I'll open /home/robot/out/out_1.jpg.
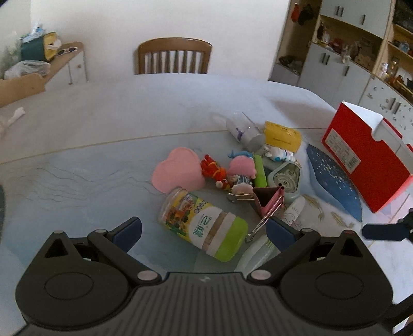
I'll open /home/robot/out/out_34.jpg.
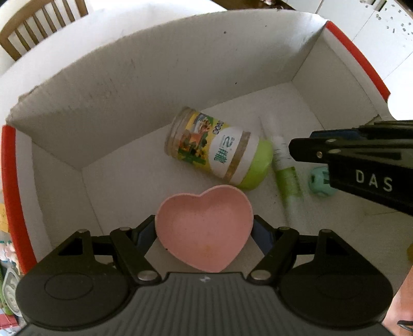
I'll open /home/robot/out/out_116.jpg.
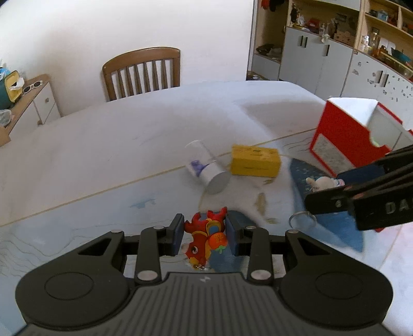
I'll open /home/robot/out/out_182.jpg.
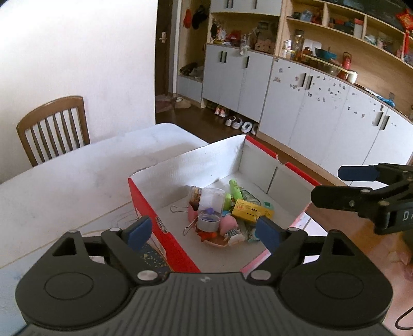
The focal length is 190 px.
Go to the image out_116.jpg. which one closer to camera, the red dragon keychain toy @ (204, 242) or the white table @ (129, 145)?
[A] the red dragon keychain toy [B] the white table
[A]
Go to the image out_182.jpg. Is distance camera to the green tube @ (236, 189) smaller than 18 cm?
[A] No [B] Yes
[A]
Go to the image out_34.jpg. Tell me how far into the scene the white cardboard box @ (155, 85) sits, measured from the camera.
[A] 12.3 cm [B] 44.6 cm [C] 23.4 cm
[A]
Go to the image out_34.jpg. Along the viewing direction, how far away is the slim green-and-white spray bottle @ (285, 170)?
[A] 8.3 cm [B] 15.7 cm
[B]
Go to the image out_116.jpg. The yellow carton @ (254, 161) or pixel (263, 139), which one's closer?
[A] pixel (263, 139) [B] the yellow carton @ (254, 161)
[B]
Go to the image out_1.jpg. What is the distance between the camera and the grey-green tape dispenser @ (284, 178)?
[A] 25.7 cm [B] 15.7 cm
[A]
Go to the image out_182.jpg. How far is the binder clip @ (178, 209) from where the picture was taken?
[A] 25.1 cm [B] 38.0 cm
[B]
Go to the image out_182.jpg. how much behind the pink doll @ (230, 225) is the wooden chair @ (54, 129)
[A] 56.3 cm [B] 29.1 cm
[A]
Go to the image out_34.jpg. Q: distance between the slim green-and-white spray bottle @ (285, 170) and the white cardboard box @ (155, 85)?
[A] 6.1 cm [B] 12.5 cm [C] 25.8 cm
[B]
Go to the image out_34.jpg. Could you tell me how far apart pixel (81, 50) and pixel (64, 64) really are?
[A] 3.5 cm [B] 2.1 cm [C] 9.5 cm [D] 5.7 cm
[A]
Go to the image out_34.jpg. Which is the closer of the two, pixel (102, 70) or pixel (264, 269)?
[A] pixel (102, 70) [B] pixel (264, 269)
[B]
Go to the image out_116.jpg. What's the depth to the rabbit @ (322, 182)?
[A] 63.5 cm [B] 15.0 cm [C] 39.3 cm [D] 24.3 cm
[B]
